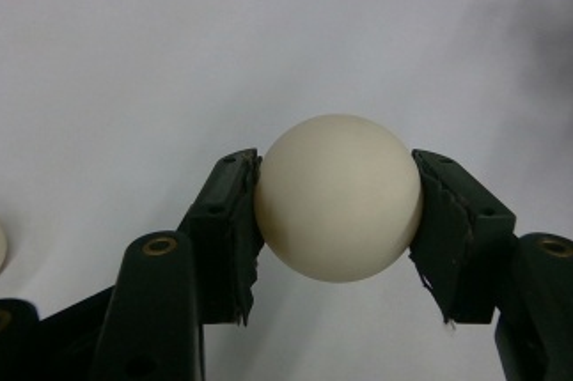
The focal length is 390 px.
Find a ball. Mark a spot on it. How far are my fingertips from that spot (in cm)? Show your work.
Where the fingertips would meet: at (330, 194), depth: about 11.4 cm
Ball: at (337, 195), depth: about 7.0 cm
Forward = object depth - fingertip depth = 7.0 - 11.4 = -4.4 cm
Right of the fingertips: about -0.2 cm
Down from the fingertips: about -0.3 cm
Straight-line distance = sqrt(forward^2 + right^2 + down^2) = sqrt((-4.4)^2 + (-0.2)^2 + (-0.3)^2) = 4.4 cm
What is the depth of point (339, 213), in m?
0.07
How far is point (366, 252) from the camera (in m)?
0.07
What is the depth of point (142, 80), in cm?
22.8
